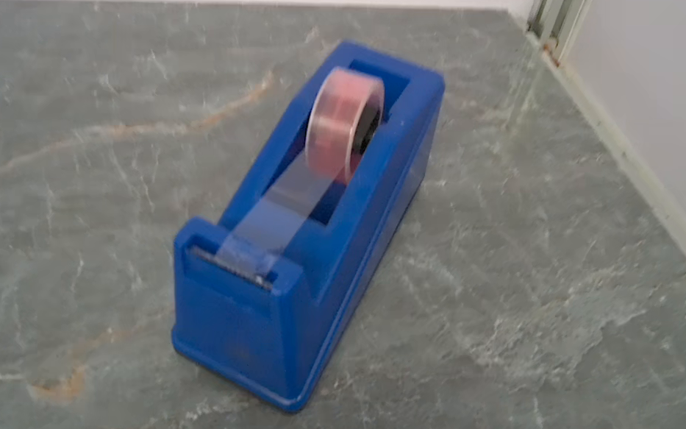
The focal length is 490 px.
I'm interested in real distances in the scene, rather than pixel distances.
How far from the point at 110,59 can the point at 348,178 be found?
0.230m

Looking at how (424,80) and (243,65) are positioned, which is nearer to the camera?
(424,80)

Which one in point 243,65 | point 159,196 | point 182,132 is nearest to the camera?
point 159,196

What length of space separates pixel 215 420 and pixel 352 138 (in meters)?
0.115

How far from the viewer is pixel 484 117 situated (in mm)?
332

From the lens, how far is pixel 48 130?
288 mm

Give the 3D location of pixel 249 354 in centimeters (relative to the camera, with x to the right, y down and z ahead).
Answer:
(-3.3, 4.7, 17.8)

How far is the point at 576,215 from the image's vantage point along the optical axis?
0.275 metres

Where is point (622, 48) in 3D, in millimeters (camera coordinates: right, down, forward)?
(220, -121, 389)

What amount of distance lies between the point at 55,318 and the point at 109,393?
0.044m

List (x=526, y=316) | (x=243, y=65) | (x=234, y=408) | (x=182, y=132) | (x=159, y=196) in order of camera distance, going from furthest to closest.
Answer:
1. (x=243, y=65)
2. (x=182, y=132)
3. (x=159, y=196)
4. (x=526, y=316)
5. (x=234, y=408)

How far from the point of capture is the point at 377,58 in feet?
0.799

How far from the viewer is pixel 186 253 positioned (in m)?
0.164

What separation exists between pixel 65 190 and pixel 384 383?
0.187m

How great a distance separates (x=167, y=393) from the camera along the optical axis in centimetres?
19.2

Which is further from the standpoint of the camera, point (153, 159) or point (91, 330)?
point (153, 159)

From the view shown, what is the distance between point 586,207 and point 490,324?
0.105 metres

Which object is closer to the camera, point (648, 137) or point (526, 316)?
point (526, 316)

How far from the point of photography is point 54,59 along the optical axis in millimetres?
337

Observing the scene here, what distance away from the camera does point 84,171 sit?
26.8cm

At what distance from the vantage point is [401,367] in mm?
206

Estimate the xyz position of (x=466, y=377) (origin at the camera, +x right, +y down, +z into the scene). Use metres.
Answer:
(0.052, 0.063, 0.206)

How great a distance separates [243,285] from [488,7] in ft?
1.234
